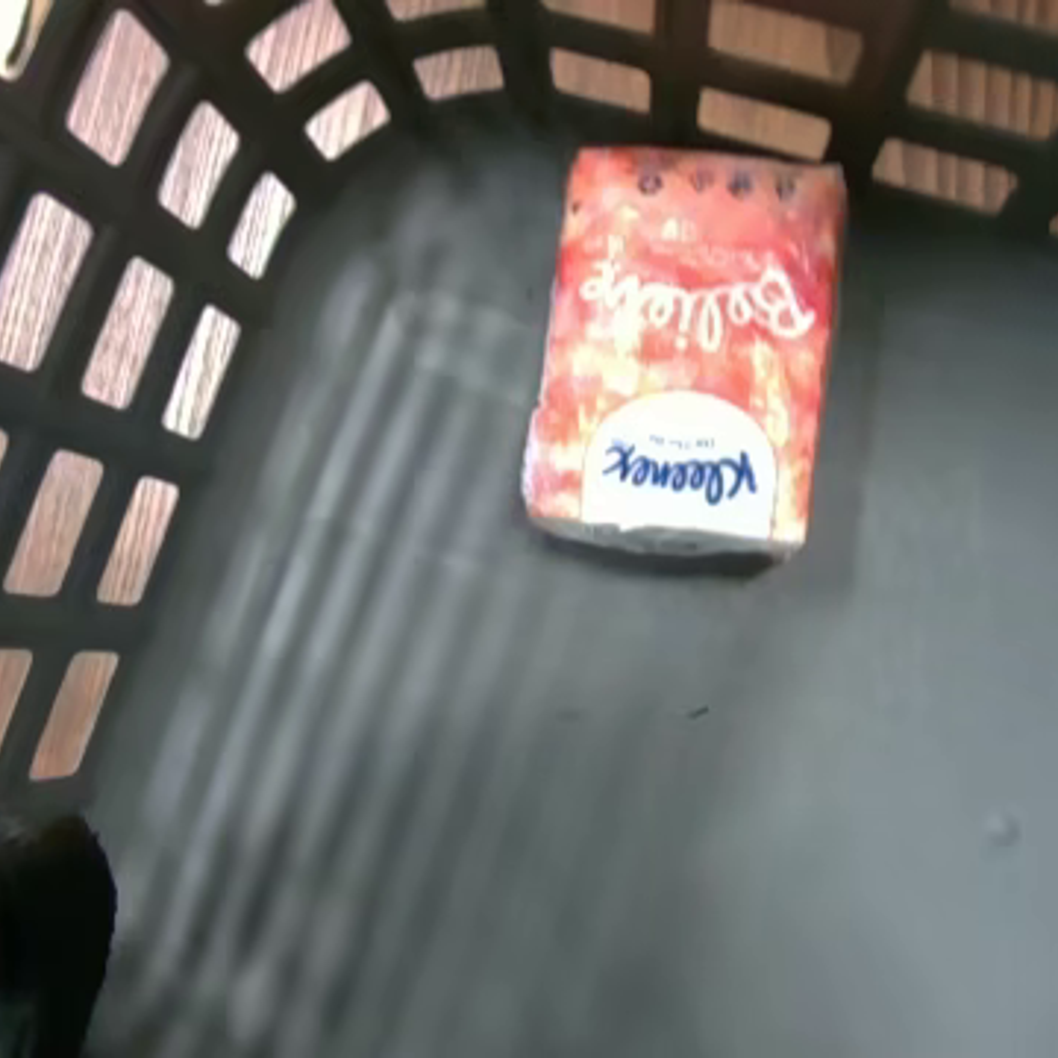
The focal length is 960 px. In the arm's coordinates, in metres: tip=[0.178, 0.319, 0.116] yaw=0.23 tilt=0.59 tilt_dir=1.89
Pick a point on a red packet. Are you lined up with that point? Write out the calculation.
Red packet: at (671, 451)
Going straight down, the gripper lands at: (628, 763)
Gap right in the picture ≈ 0.008 m
Gap up in the picture ≈ 0.059 m
Picture right, in the arm's axes = (cos(yaw), sin(yaw)) = (cos(0.23), sin(0.23)) = (0.974, 0.228)
Picture up, in the arm's axes = (-sin(yaw), cos(yaw)) = (-0.228, 0.974)
Move = gap right × picture right + gap up × picture up = 0.008 × (0.974, 0.228) + 0.059 × (-0.228, 0.974) = (-0.006, 0.059) m
Goal = tip + move = (0.178, 0.319) + (-0.006, 0.059) = (0.172, 0.378) m
Length of the move = √((-0.006)² + 0.059²) = 0.059 m
Lined up (within 0.02 m)? 0.059 ≥ 0.02, so no
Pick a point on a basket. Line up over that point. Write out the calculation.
Basket: at (533, 797)
Going straight down, the gripper lands at: (628, 763)
Gap right in the picture ≈ -0.019 m
Gap up in the picture ≈ -0.008 m
Picture right, in the arm's axes = (cos(yaw), sin(yaw)) = (cos(0.23), sin(0.23)) = (0.974, 0.228)
Picture up, in the arm's axes = (-sin(yaw), cos(yaw)) = (-0.228, 0.974)
Move = gap right × picture right + gap up × picture up = -0.019 × (0.974, 0.228) + (-0.008) × (-0.228, 0.974) = (-0.017, -0.012) m
Goal = tip + move = (0.178, 0.319) + (-0.017, -0.012) = (0.161, 0.307) m
Length of the move = √((-0.017)² + (-0.012)²) = 0.021 m
Lined up to begin with (within 0.02 m)? 0.021 ≥ 0.02, so no
